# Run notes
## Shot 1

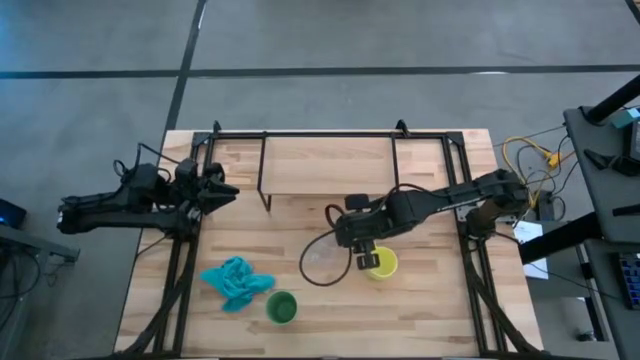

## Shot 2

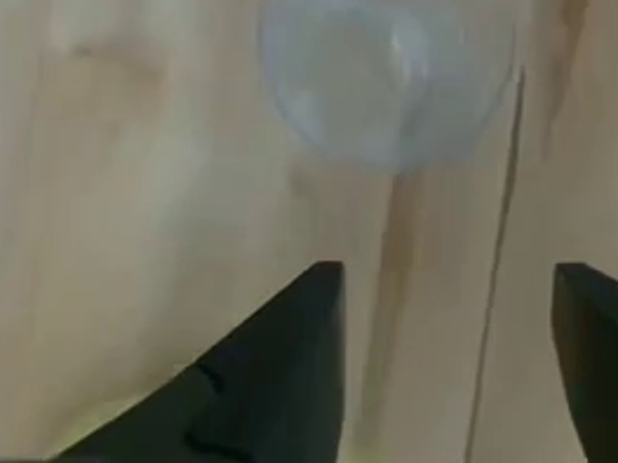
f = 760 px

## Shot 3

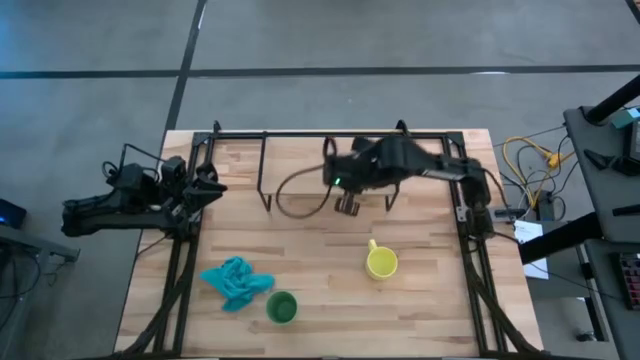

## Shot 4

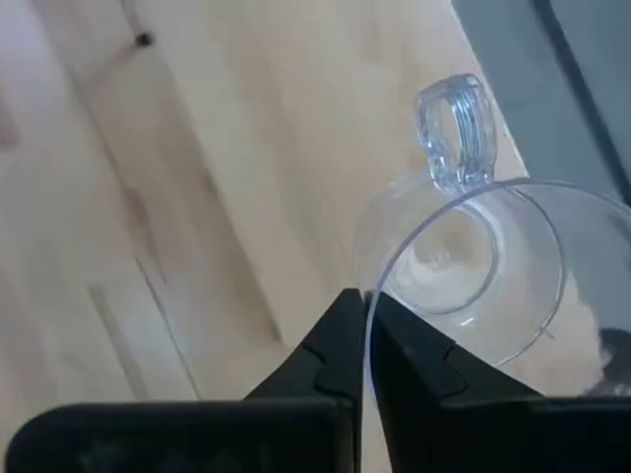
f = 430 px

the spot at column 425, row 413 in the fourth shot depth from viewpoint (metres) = 0.065
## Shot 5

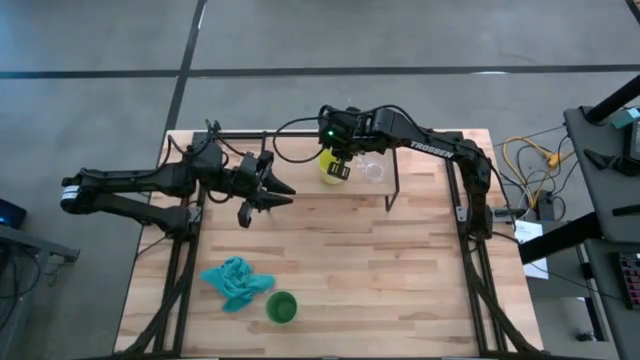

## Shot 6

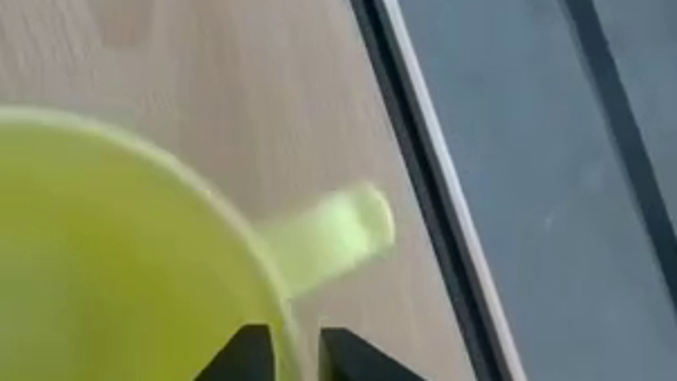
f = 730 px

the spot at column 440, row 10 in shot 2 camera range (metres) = 0.285
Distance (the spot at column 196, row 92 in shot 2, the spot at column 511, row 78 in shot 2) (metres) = 0.120
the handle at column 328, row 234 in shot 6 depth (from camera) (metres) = 0.220
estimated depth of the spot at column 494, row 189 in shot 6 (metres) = 1.577
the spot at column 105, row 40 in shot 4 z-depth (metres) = 0.385
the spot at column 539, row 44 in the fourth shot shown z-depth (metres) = 1.600
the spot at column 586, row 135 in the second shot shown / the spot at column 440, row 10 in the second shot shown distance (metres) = 0.076
